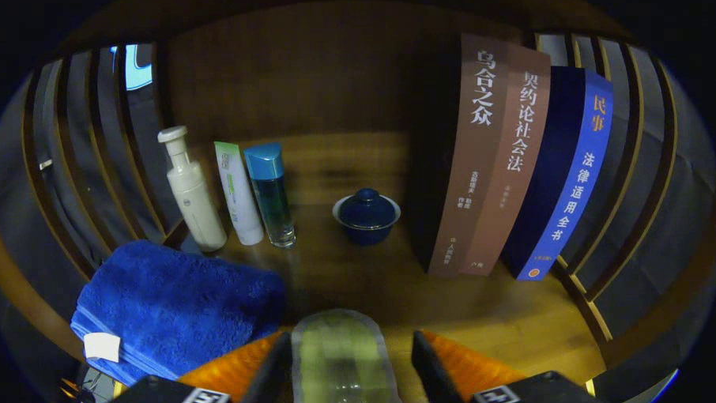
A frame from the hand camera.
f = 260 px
larger camera distance the counter near <521, 319> or pixel <141, 298> = The counter near <521, 319>.
pixel <367, 338> z distance from camera = 17 centimeters.
farther from viewpoint pixel <160, 106> vs pixel <532, 123> = Pixel <160, 106>.
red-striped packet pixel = Not in the image.
